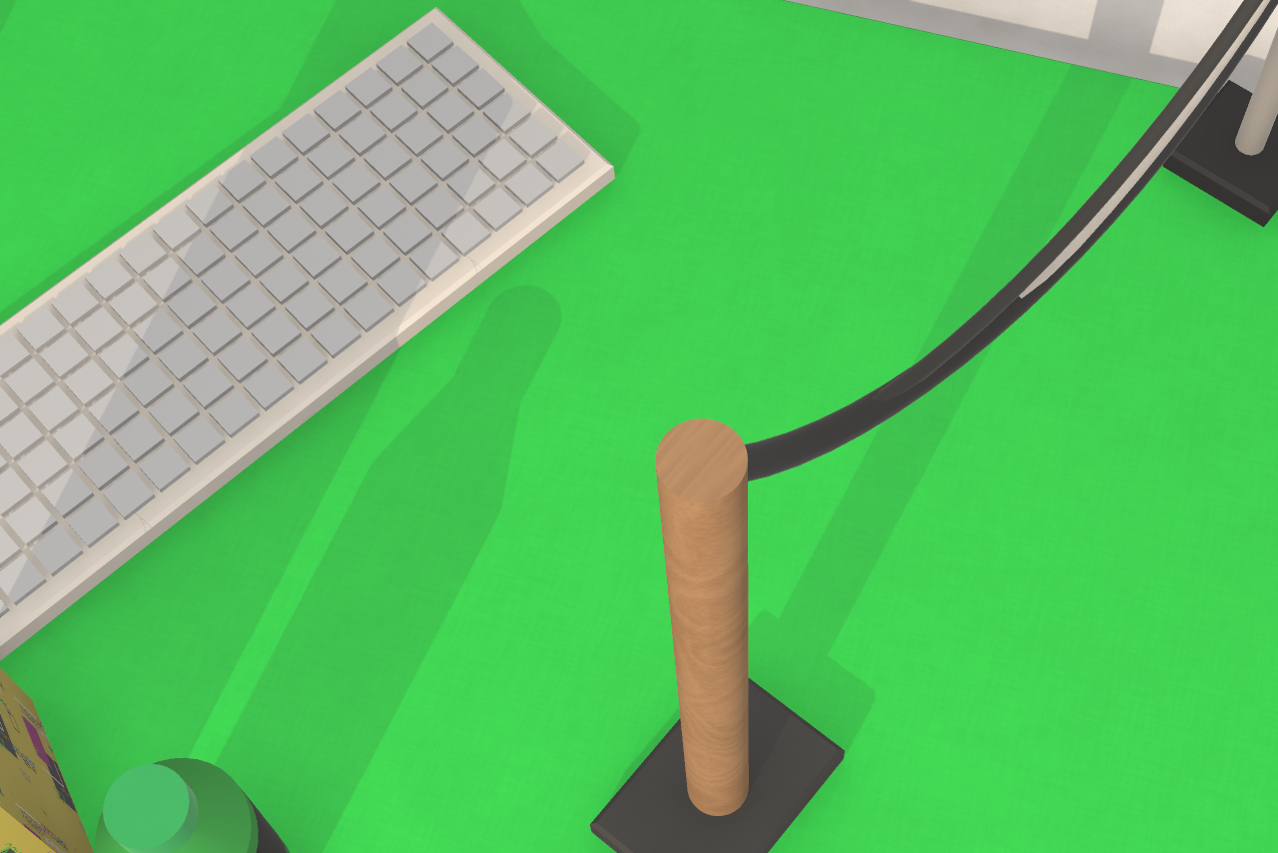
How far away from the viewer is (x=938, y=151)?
3.063 feet

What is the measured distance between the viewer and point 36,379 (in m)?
0.88

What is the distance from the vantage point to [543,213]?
912 millimetres

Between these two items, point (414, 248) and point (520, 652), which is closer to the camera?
point (520, 652)

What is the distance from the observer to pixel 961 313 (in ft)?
2.93

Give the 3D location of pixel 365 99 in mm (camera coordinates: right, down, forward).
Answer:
(-129, -155, 943)

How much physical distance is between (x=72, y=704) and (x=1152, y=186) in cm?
53.2

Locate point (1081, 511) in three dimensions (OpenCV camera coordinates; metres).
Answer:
(0.189, 0.036, 0.848)

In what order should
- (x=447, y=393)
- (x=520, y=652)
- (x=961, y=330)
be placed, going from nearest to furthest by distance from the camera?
1. (x=961, y=330)
2. (x=520, y=652)
3. (x=447, y=393)

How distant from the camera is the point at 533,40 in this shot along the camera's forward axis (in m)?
0.97

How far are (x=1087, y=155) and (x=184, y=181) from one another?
0.43 metres

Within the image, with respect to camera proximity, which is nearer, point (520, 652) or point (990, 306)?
point (990, 306)

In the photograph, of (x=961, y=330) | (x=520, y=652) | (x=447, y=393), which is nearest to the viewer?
(x=961, y=330)

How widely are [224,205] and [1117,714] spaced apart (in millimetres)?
457

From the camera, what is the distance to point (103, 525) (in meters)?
0.85

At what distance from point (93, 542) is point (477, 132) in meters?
0.26

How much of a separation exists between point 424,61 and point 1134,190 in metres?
0.37

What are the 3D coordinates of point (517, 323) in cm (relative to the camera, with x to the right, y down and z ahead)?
(-5.5, -4.7, 90.3)

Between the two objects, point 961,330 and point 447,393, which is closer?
point 961,330

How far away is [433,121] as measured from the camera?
939 millimetres

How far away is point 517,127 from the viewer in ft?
3.07

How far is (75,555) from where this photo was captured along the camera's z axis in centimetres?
84.4

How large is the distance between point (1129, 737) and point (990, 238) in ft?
0.79
